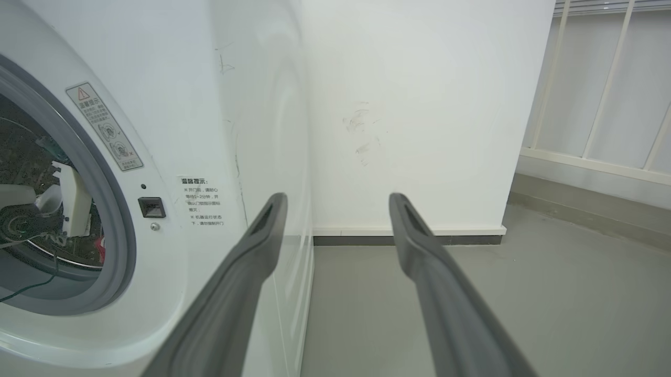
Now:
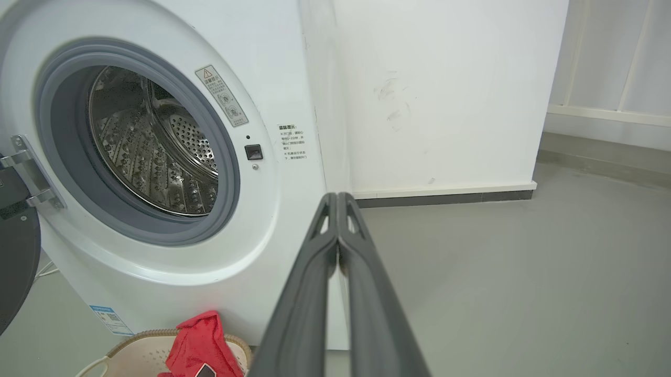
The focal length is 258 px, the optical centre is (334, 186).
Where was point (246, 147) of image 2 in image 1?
[141, 200]
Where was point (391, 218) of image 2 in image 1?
[355, 259]
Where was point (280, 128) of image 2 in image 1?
[183, 181]
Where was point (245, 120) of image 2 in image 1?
[139, 163]
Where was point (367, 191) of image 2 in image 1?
[330, 228]
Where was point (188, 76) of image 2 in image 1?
[56, 95]
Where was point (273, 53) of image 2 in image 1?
[170, 75]
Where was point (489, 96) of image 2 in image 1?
[462, 137]
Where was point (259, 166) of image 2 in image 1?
[160, 227]
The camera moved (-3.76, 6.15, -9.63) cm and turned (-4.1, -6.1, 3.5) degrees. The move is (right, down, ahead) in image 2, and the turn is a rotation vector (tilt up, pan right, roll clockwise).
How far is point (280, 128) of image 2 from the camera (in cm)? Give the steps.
Same point in image 1: (183, 181)
Lens distortion: small
Corrected for the turn = (183, 181) rotated by (4.1, 6.1, -3.5) degrees = (217, 171)
Disparity in x = 217 − 280 = -63 px
Pixels from centre = 217 − 334 = -117 px
Depth = (focal length × move right − pixels from centre × move ahead) ÷ disparity = (258 × (-3.76) − (-117) × (-9.63)) ÷ (-63) = (-970.08 − 1126.71) ÷ (-63) = -2096.79 ÷ (-63) = 33.3 cm
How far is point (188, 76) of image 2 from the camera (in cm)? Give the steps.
Same point in image 1: (56, 95)
Lens distortion: too large to triangulate
Estimated depth ≈ 33.0 cm
